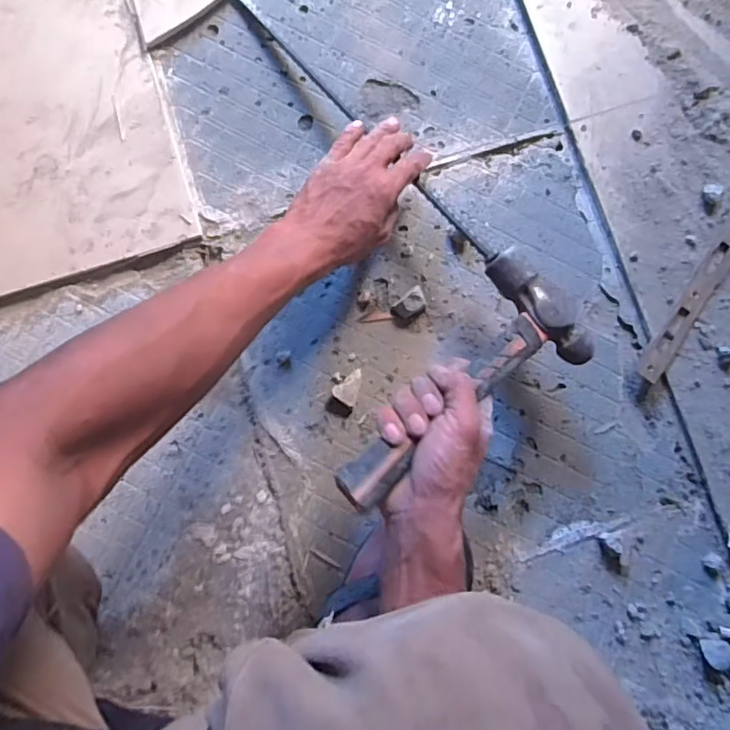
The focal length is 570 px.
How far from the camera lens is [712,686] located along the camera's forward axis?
56.5 centimetres

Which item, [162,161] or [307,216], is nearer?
[307,216]

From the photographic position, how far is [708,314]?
1.810ft

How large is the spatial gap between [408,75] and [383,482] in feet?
1.35

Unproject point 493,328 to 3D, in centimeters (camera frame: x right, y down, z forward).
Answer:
(13.0, -4.0, 56.7)

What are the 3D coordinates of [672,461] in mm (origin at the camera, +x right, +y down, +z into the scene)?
(304, 91, 566)

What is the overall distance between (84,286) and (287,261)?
265 millimetres

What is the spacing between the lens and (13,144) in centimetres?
56.4

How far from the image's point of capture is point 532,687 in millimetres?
173

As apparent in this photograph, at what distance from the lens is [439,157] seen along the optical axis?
56.6cm

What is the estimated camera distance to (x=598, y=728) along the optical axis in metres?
0.17

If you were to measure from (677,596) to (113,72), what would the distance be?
0.76 m

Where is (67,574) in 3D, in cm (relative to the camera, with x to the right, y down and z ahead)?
(-22.1, 15.1, 47.3)

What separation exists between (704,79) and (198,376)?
0.58 metres

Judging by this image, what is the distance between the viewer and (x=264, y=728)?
18.7 cm

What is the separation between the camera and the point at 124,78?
0.56 meters

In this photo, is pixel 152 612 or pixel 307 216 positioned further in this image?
pixel 152 612

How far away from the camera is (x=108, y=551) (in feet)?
1.91

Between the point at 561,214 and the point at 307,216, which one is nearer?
the point at 307,216

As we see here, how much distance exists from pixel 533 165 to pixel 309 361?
1.005ft

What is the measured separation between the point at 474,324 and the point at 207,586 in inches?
13.88
